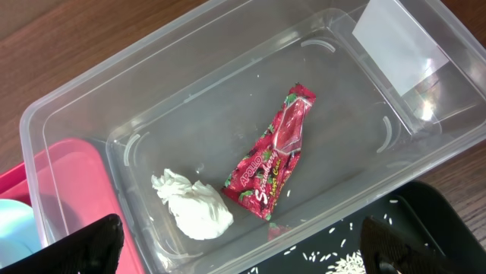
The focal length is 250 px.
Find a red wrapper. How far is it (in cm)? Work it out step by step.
Position in the image: (260, 174)
Endpoints: (243, 206), (313, 94)
Apparent span = √((313 - 243)² + (206 - 94)²) = 132 px
Real span ≈ 13.2 cm
Depth = focal length · real span / apparent span = 250 · 13.2 / 132 = 25.0 cm
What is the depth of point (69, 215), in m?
0.19
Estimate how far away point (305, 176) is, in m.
0.25
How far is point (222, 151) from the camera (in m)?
0.27
